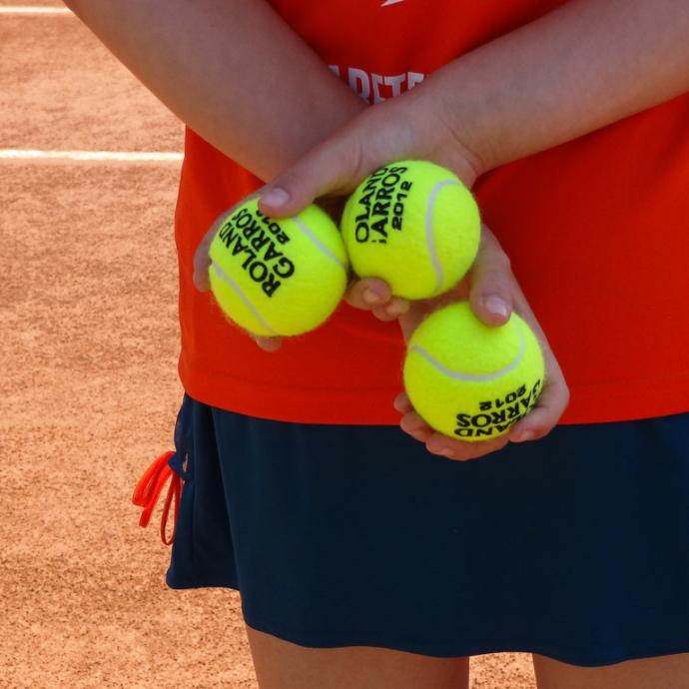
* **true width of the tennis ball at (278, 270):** 6.6 centimeters.
